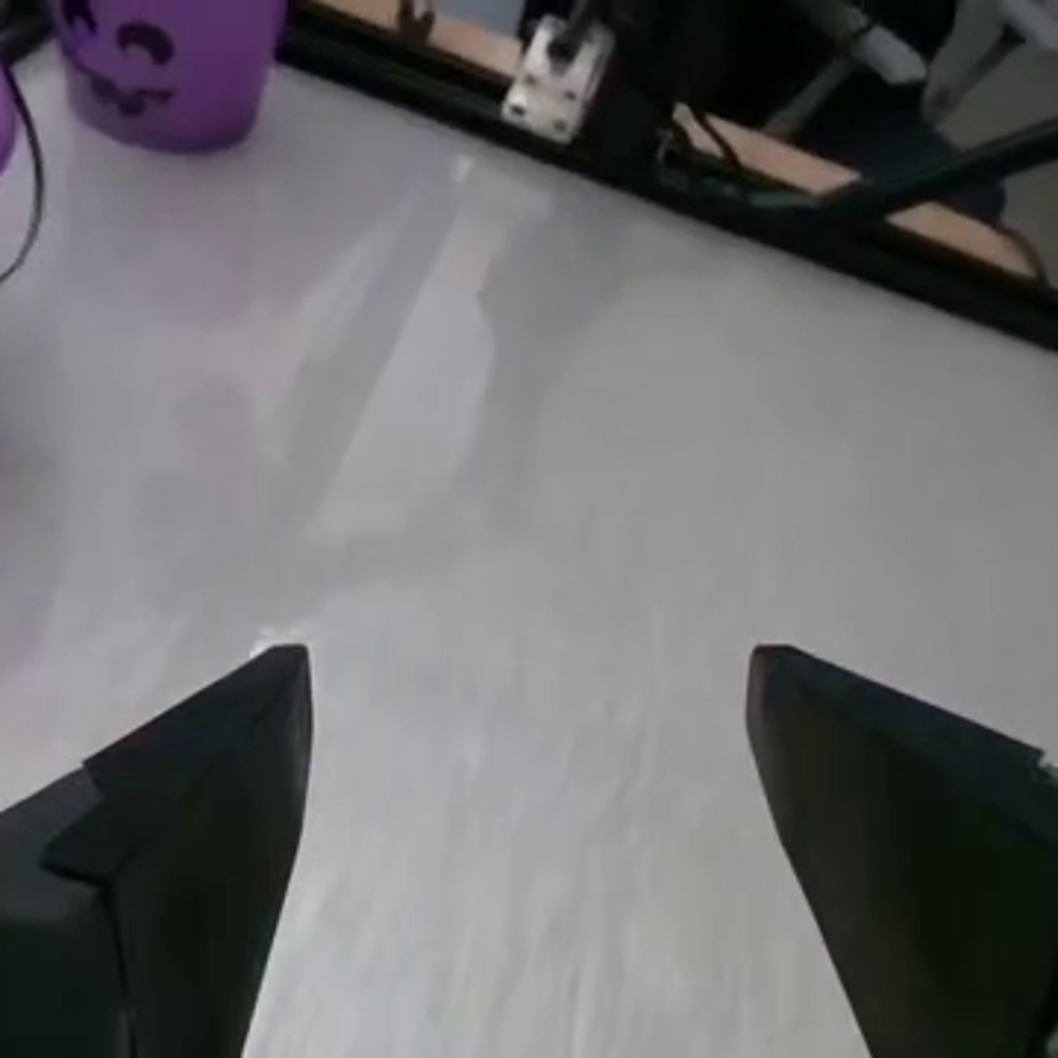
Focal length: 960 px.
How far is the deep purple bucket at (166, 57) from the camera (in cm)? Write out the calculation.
True span ≈ 10.7 cm
Opposite edges: (69, 76), (265, 76)
Span in the image = 265 − 69 = 196 px
Distance from the camera = focal length × true span ÷ span in the image = 960 × 10.7 ÷ 196 = 52.4 cm
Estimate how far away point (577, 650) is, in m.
0.401
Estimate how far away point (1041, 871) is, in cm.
6.1
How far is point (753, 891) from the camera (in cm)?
35.1
